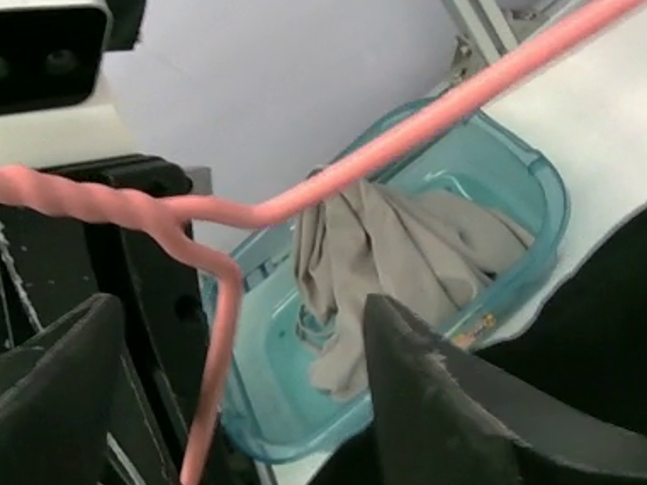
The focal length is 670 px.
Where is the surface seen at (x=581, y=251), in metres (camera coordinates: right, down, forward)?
(0.223, 0.008, 0.602)

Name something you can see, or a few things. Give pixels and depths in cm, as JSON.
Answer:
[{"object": "teal basket", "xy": [264, 421], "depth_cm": 68.5}]

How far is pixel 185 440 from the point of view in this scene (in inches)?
6.26

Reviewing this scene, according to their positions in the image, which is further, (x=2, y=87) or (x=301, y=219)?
(x=301, y=219)

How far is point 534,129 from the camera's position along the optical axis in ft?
2.27

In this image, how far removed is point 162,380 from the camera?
16.3 centimetres

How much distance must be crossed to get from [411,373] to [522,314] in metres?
0.52

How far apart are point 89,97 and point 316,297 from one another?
0.48 metres

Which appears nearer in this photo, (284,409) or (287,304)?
(284,409)

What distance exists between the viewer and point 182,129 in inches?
28.19

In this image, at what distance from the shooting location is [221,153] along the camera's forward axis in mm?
756

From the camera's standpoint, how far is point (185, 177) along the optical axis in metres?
0.19

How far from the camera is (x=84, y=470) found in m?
0.11

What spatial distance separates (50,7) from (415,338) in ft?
0.38

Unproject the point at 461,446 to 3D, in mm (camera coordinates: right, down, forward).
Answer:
(17, 25, 84)

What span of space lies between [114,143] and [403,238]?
0.42 metres

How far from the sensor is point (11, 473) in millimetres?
76

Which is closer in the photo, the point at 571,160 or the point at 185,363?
the point at 185,363
